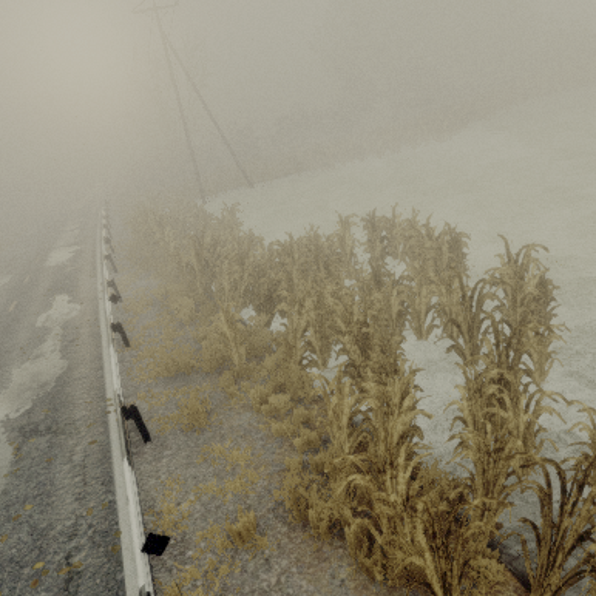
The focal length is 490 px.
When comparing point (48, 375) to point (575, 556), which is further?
point (48, 375)

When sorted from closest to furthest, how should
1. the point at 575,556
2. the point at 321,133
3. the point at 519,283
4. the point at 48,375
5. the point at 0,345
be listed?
the point at 575,556, the point at 519,283, the point at 48,375, the point at 0,345, the point at 321,133

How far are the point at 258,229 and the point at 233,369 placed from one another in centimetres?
1701

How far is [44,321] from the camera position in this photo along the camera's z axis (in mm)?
17018

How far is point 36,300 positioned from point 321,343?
49.5ft

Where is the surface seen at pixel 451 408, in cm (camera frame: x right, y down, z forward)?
(263, 193, 849)

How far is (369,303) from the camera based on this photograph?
11.0 m

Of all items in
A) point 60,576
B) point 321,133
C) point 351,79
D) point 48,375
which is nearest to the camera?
point 60,576

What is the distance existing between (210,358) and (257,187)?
28.8m

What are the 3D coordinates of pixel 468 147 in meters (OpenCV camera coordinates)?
(10.34, -9.01, 31.84)

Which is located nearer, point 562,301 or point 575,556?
point 575,556

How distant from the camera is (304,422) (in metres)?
8.48

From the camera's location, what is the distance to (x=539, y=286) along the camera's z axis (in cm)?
958

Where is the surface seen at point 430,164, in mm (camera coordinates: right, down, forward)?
(7601, -7604, 30121)

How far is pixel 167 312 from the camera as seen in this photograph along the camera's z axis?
50.5 feet

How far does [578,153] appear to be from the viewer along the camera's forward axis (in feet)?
77.3

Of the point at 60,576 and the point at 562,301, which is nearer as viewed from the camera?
the point at 60,576

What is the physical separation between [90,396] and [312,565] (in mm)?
7259

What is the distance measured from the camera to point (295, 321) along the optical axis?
10415mm
